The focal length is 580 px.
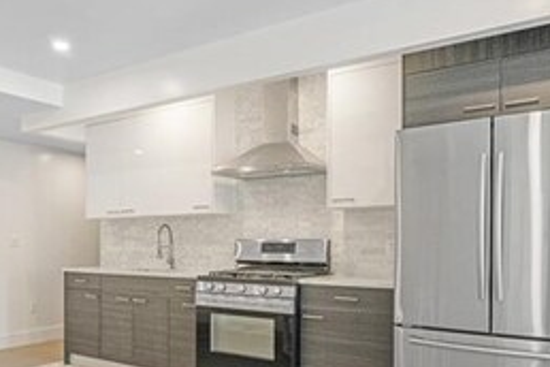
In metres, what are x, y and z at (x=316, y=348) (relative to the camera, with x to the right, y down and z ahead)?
(0.26, 1.16, 4.09)

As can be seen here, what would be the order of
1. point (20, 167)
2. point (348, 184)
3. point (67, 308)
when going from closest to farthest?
point (348, 184) → point (67, 308) → point (20, 167)

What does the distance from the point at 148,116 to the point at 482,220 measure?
309cm

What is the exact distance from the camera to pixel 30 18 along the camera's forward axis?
362 cm

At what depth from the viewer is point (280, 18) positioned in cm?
406

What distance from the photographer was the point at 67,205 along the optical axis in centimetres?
726

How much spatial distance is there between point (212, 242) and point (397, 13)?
8.45 feet

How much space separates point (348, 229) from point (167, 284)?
1548mm

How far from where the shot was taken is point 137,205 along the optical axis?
5.37 meters

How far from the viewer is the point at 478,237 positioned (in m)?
3.44

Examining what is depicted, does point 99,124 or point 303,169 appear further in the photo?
point 99,124

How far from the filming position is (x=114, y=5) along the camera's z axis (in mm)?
3586

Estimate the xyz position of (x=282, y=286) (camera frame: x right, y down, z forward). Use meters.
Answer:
(0.03, 0.75, 4.21)

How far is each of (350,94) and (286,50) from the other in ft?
1.94

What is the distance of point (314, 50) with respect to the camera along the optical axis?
13.1 ft

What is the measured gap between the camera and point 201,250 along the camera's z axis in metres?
5.49

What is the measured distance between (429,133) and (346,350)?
1.48 metres

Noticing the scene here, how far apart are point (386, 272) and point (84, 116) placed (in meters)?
2.88

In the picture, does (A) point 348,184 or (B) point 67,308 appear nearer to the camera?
(A) point 348,184

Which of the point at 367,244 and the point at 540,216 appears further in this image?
the point at 367,244

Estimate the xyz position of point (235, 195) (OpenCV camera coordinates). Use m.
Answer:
(-0.39, 0.12, 5.27)

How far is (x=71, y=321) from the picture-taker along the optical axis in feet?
17.8

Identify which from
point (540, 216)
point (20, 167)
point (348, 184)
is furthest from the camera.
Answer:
point (20, 167)
